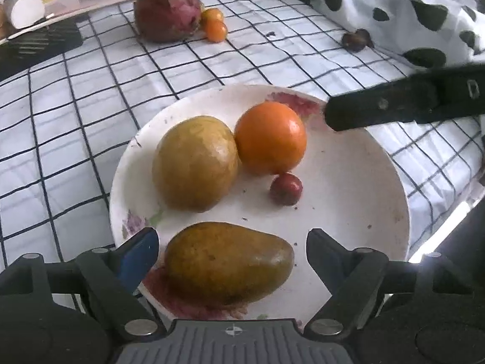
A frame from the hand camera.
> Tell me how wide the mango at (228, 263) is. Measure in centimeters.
Roughly 6.8 cm.
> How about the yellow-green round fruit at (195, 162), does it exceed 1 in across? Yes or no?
yes
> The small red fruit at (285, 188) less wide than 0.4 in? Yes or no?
no
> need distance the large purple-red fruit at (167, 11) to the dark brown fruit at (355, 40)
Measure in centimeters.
About 23.8 cm apart.
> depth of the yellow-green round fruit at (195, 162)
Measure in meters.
Roughly 0.183 m.
